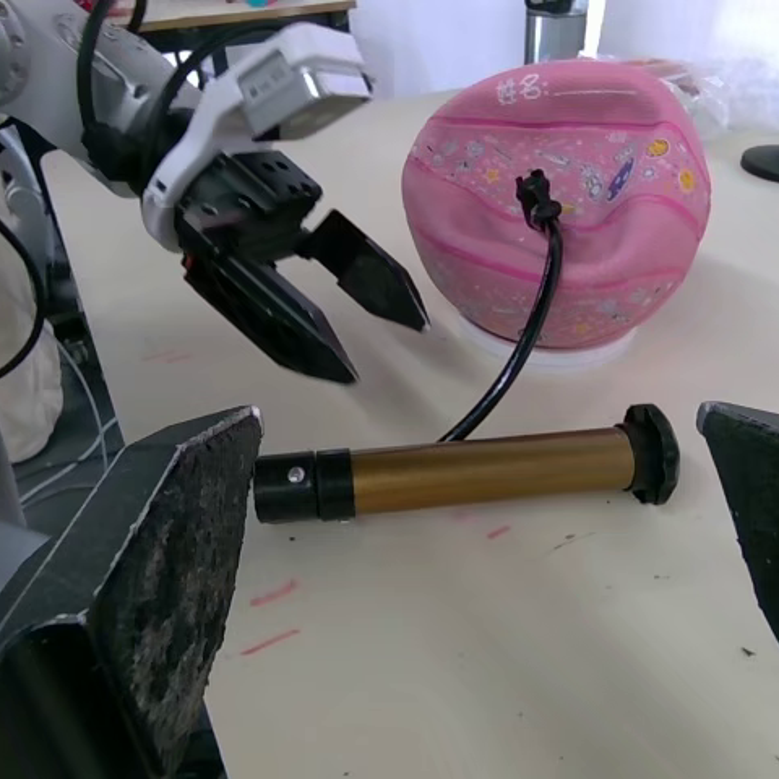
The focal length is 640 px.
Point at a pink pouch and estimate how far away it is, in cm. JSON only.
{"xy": [612, 142], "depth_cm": 34.7}
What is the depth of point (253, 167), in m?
0.260
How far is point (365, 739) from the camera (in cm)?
21.1
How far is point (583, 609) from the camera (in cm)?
24.8
